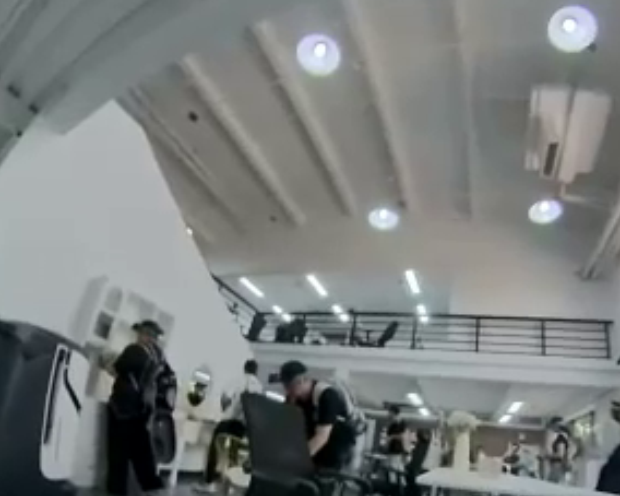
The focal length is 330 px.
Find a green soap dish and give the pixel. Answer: No green soap dish in this image
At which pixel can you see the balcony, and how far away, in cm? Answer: (398, 333), 641cm
